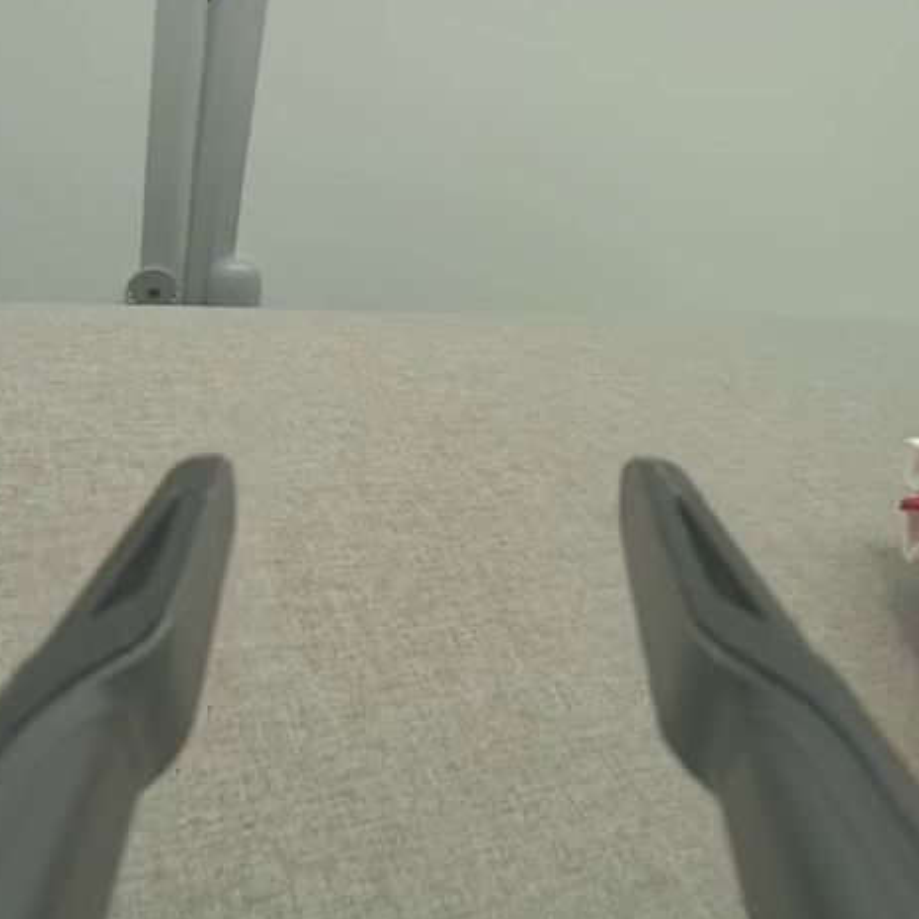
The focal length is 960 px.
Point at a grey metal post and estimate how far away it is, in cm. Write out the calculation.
Pixel: (226, 36)
Opposite edges: (154, 26), (264, 34)
Apparent size = √((264 - 154)² + (34 - 26)²) = 110 px
Real size ≈ 7.3 cm
Distance = focal length · real size / apparent size = 960 · 7.3 / 110 = 63.7 cm
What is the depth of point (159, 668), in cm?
8.0
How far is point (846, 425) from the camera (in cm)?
40.4
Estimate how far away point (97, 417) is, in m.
0.294
